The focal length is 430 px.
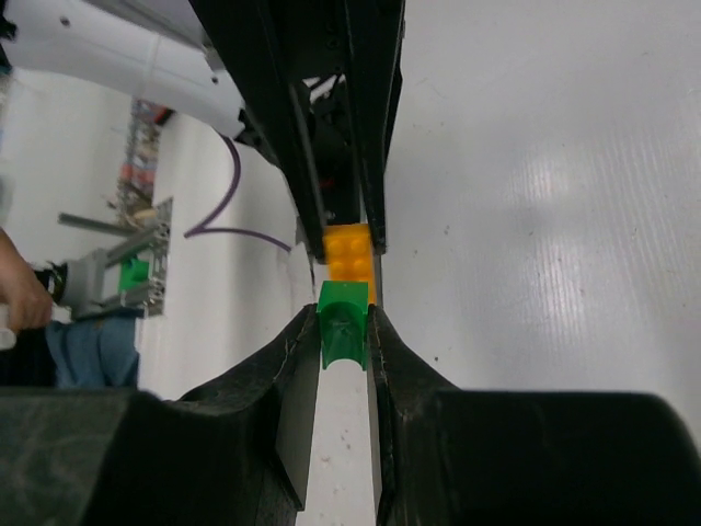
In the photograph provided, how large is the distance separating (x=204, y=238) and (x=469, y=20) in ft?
1.76

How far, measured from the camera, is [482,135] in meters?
0.42

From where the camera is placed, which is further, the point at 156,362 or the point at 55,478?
the point at 156,362

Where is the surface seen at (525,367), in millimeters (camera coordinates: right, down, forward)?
(135, 87, 350)

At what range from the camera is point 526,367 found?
13.75 inches

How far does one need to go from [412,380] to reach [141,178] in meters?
2.14

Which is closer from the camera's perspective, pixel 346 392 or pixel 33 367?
pixel 346 392

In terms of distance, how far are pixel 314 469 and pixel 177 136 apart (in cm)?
95.6

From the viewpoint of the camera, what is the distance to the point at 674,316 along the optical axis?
0.953 feet

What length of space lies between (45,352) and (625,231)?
1.15 meters

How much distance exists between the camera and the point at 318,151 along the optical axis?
0.52 meters

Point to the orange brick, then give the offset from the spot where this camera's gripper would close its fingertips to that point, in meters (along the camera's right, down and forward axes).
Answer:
(351, 252), offset (0.002, -0.021, 0.000)

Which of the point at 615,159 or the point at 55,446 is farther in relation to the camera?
the point at 615,159

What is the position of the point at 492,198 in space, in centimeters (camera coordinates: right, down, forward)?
(12.3, -5.7, 39.8)

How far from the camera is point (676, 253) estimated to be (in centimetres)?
29.6

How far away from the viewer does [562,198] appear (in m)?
0.35

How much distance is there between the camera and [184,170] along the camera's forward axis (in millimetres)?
854

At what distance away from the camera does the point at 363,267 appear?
0.15 meters

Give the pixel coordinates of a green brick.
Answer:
(345, 320)
